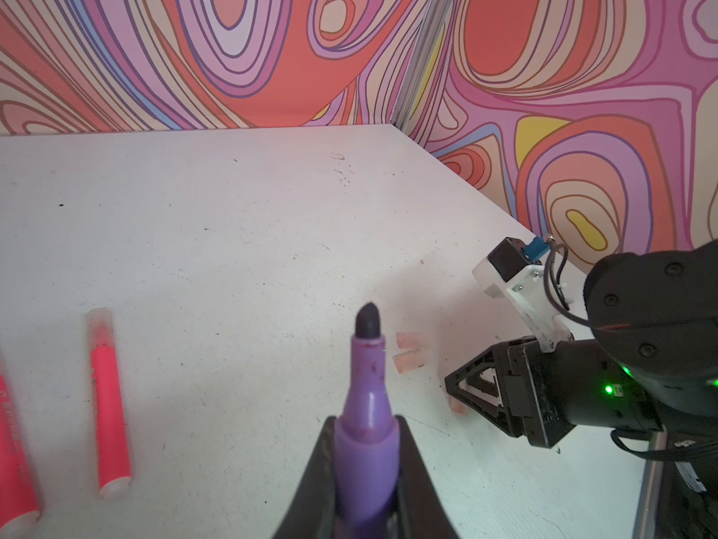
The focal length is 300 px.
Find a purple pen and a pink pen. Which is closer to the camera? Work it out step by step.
Purple pen: at (366, 425), depth ≈ 6.1 cm
Pink pen: at (115, 466), depth ≈ 18.8 cm
Depths: 6.1 < 18.8
Closer to the camera: purple pen
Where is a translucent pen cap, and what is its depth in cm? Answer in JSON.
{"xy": [100, 320], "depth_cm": 24.7}
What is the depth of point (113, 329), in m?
0.250
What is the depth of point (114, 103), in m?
0.441
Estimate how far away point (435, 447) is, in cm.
26.5
